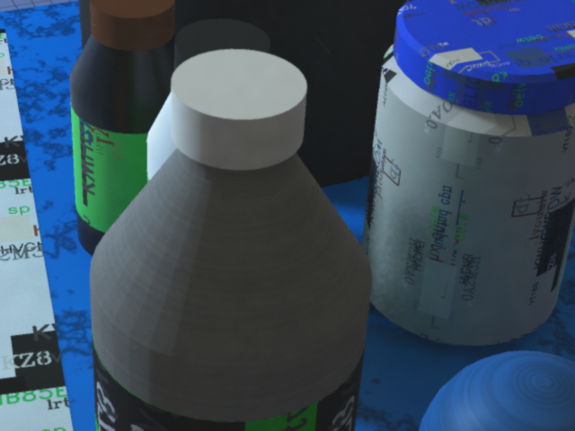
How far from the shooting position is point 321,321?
301mm

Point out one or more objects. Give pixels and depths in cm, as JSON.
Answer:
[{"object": "jar", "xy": [480, 164], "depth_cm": 43.0}, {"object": "bottle", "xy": [230, 270], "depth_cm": 29.2}]

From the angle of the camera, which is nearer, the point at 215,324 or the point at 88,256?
the point at 215,324

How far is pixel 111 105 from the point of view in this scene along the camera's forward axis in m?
0.47

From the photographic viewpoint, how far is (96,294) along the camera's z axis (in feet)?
1.02

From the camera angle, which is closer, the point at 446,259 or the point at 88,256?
the point at 446,259

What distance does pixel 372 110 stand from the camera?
54.9 centimetres

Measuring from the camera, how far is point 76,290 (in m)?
0.50

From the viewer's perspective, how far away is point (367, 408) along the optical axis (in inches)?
17.99

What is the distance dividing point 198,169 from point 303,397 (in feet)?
0.20

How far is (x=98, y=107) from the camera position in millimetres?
471

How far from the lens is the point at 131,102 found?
0.47 meters

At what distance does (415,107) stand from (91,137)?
12.4cm

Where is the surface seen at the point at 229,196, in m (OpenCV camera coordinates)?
(-0.013, -0.004, 0.291)

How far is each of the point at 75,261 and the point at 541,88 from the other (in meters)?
0.20

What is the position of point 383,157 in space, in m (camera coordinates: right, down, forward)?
(0.033, -0.020, 0.459)

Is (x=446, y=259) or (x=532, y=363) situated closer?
(x=532, y=363)
